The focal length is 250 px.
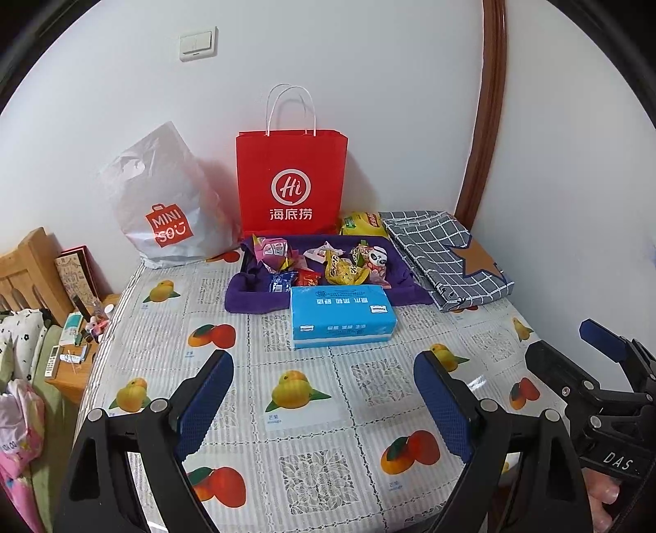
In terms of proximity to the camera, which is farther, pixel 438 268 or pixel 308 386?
pixel 438 268

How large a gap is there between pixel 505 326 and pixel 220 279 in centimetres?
61.6

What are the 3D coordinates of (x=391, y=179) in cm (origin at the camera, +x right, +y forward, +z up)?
(19.7, 66.3, 30.2)

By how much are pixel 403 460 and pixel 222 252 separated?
55.1 centimetres

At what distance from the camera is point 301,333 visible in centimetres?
35.4

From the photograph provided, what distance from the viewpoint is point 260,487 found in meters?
0.21

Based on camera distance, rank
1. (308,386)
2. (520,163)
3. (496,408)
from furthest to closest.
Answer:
1. (520,163)
2. (308,386)
3. (496,408)

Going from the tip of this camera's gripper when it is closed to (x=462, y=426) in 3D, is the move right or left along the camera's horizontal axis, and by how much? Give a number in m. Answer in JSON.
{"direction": "right", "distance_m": 0.046}

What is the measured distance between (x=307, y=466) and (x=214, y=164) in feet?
2.10

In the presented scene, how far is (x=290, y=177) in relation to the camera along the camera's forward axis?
499 mm

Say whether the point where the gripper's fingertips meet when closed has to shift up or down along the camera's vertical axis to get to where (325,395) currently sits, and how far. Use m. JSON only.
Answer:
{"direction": "down", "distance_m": 0.115}

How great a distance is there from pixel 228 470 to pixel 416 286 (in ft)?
1.44

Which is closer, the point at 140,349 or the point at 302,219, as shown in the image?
the point at 140,349

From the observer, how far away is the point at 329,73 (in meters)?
0.44

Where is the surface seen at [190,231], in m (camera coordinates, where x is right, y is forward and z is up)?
(-0.282, 0.475, 0.112)

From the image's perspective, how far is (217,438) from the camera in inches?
9.90

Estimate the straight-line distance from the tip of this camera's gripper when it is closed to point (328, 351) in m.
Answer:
0.26

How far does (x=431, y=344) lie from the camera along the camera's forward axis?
399 millimetres

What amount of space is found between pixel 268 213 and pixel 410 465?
54.3 centimetres

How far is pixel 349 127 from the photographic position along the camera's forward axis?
54.6 cm

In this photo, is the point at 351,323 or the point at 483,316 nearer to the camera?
the point at 351,323

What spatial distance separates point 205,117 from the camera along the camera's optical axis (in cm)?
44.9

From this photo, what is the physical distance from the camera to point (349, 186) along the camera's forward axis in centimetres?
65.6

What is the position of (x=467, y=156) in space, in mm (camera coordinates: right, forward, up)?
(466, 642, 416)

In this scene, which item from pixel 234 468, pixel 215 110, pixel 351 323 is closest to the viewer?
pixel 234 468

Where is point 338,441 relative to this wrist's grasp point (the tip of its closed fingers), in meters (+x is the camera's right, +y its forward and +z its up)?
(0.019, 0.136, -0.158)

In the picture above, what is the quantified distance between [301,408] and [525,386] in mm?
394
